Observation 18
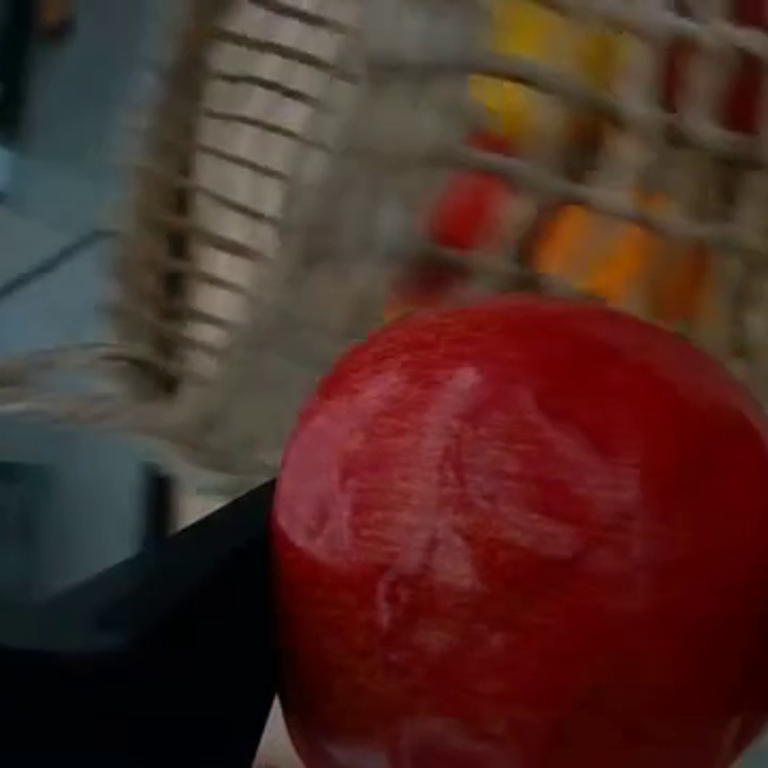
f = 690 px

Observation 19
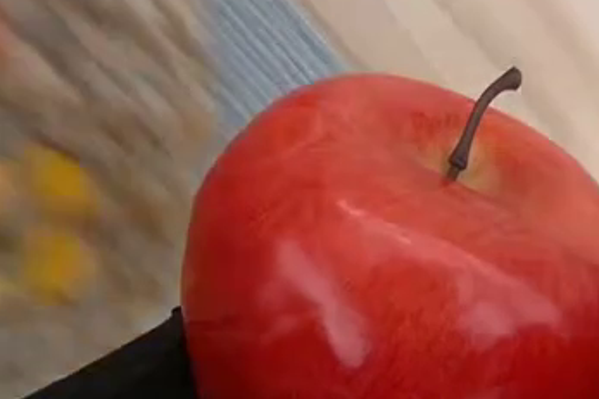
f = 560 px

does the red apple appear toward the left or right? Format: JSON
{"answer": "right"}
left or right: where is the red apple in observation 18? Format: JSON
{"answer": "right"}
